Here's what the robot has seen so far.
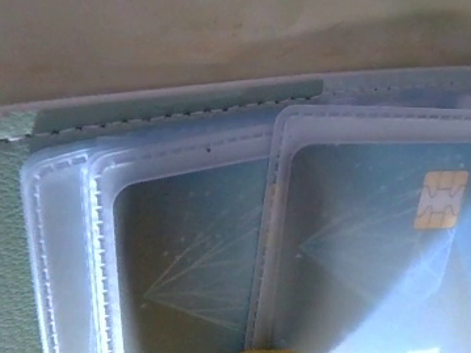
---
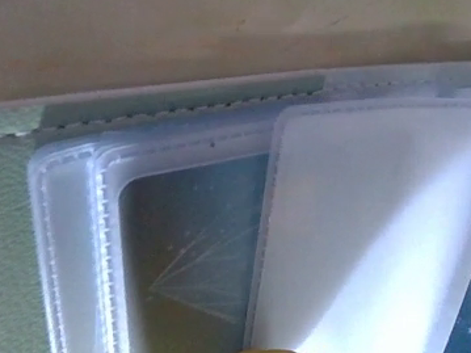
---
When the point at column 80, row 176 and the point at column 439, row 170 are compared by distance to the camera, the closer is the point at column 80, row 176.
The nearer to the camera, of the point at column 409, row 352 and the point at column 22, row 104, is the point at column 22, row 104.
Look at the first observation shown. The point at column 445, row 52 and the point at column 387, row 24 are 1.7 cm apart.
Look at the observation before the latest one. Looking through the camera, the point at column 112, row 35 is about 6.7 cm away.
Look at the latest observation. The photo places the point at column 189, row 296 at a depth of 8.0 cm.
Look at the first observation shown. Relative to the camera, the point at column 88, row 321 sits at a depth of 7.3 cm.
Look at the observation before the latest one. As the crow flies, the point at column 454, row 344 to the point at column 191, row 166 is 7.8 cm.
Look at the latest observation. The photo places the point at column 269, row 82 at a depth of 8.0 cm.
